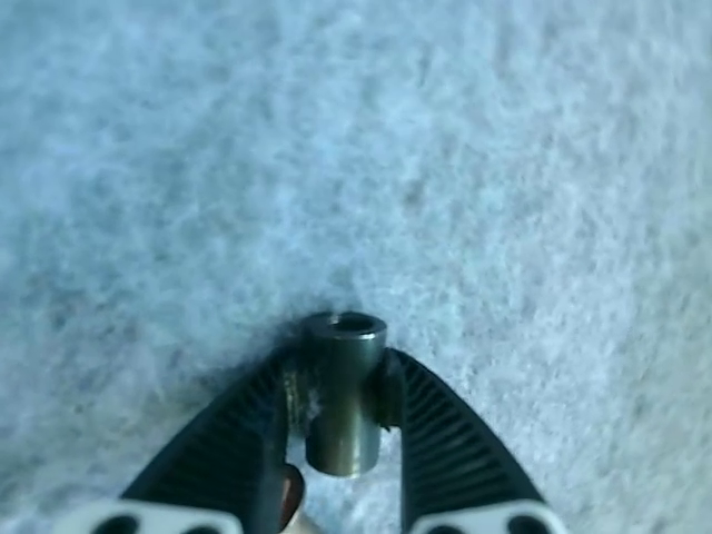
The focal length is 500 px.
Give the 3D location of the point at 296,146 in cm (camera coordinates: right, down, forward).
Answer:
(-1.5, -2.6, 10.7)

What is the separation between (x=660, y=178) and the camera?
0.541ft

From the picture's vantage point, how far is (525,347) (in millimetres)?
151

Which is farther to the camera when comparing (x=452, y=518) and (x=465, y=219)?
(x=465, y=219)

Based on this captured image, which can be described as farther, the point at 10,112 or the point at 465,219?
the point at 465,219

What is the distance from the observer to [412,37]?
11.4cm

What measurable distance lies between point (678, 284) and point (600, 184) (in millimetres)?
60

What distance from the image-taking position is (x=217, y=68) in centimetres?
9.7

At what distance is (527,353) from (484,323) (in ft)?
0.070

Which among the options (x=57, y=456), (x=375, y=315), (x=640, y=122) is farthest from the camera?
(x=640, y=122)

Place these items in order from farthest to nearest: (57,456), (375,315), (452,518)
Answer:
(375,315)
(57,456)
(452,518)

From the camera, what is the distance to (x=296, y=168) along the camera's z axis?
108 millimetres

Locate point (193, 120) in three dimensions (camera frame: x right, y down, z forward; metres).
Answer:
(-0.034, -0.028, 0.097)

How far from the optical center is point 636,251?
16.7 centimetres

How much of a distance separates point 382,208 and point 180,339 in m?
0.053

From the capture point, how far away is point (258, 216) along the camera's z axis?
0.106 m

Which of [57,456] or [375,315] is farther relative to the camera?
[375,315]

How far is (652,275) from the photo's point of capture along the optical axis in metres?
0.173

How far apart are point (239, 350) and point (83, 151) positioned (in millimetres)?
49

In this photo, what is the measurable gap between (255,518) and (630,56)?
154 mm

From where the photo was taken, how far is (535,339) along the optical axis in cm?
15.3

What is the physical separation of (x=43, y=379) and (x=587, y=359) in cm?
15.2

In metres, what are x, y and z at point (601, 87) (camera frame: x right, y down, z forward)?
(0.067, -0.052, 0.144)
